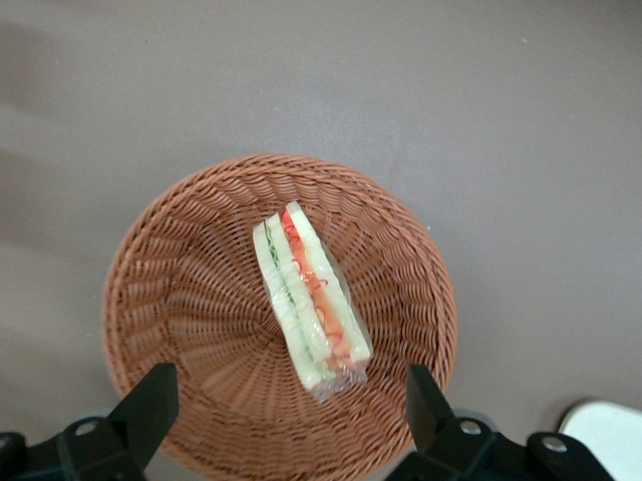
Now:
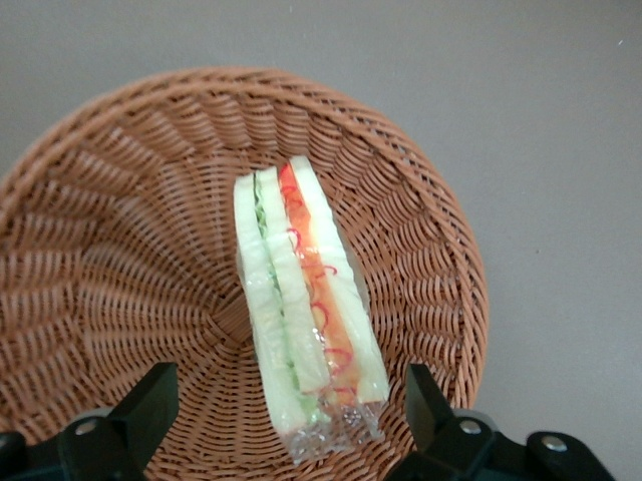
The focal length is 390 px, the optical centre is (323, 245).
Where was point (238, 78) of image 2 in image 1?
[236, 166]
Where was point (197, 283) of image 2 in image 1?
[245, 304]
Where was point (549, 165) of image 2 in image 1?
[488, 153]
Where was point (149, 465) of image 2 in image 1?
[244, 434]
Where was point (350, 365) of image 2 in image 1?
[342, 340]
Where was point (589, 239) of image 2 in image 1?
[536, 202]
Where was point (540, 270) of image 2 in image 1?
[501, 235]
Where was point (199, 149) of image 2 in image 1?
[223, 212]
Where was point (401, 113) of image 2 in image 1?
[362, 145]
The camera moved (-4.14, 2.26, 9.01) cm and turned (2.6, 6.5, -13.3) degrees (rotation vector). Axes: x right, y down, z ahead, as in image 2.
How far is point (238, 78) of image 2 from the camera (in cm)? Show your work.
Same point in image 1: (236, 166)
Lens distortion: small
Corrected for the turn = (236, 166) rotated by (-2.6, -6.5, 13.3) degrees = (209, 159)
Shift in y = 159 − 78 = 81 px
Pixels from centre = 159 − 245 = -86 px
Depth = (focal length × move down − pixels from centre × move ahead) / shift = (390 × 2.26 − (-86) × 9.01) / 81 = (881.4 − (-774.86)) / 81 = 1656.26 / 81 = 20.4 cm
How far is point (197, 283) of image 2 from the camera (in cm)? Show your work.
Same point in image 1: (245, 304)
Lens distortion: small
Corrected for the turn = (245, 304) rotated by (-2.6, -6.5, 13.3) degrees = (183, 299)
Shift in y = 299 − 283 = 16 px
Pixels from centre = 299 − 245 = 54 px
Depth = (focal length × move down − pixels from centre × move ahead) / shift = (390 × 2.26 − 54 × 9.01) / 16 = (881.4 − 486.54) / 16 = 394.86 / 16 = 24.7 cm
